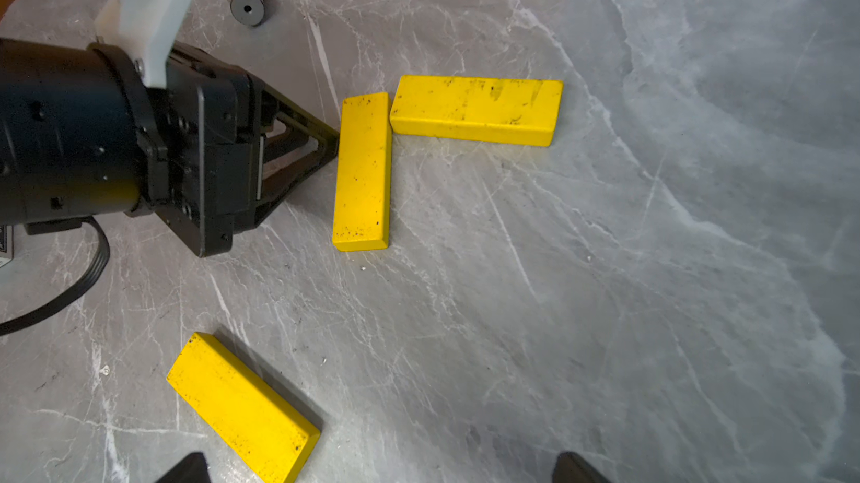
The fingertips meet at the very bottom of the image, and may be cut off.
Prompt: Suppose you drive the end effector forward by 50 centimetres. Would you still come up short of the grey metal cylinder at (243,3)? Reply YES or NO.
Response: NO

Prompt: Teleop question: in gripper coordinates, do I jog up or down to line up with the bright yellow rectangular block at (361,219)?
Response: up

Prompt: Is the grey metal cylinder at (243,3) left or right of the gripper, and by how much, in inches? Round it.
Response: left 4 inches

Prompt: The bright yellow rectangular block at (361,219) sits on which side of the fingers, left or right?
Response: left

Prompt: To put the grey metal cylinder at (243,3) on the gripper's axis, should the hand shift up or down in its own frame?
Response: up

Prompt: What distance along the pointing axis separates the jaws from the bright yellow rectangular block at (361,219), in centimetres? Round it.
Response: ~12 centimetres

